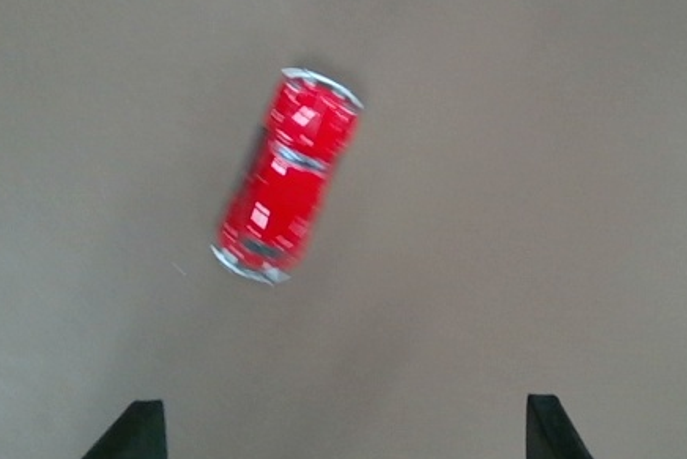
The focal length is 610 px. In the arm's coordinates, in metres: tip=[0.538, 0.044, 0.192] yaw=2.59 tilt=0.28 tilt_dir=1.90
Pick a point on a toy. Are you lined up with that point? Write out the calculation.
Toy: at (285, 177)
Spot straight below the gripper: (298, 213)
Offset right in the picture: about -0.005 m
Offset up in the picture: about 0.020 m
Picture right, in the arm's axes = (cos(yaw), sin(yaw)) = (cos(2.59), sin(2.59)) = (-0.852, 0.524)
Picture up, in the arm's axes = (-sin(yaw), cos(yaw)) = (-0.524, -0.852)
Move = offset right * picture right + offset up * picture up = -0.005 * (-0.852, 0.524) + 0.020 * (-0.524, -0.852) = (-0.006, -0.020) m
New position = tip + move = (0.538, 0.044) + (-0.006, -0.020) = (0.532, 0.024) m
Distance to move = sqrt((-0.006)^2 + (-0.020)^2) = 0.021 m
Lined up (within 0.02 m)? 0.021 >= 0.02, so no
